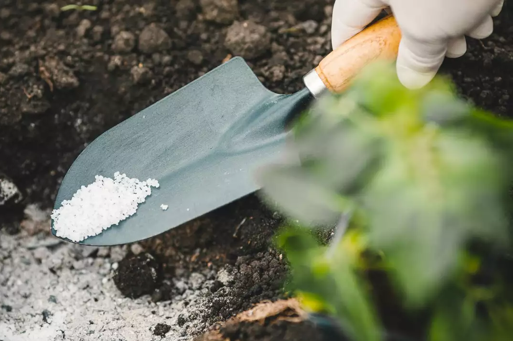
Q: need width of the garden trowel seen at <212, 137>
Round it. Tell me briefly.
A: Looks like 7 centimetres.
Q: the rock in soil seen at <247, 39> how wide
Round it. Tell me briefly.
A: 3 centimetres wide.
Q: How long is the green plant seen at <78, 7>? Round it. Answer in a sentence.
A: It measures roughly 2 centimetres.
Q: The garden trowel seen at <212, 137> from the green plant seen at <78, 7>, distance? Round it. Tell me briefly.
A: Approximately 13 centimetres.
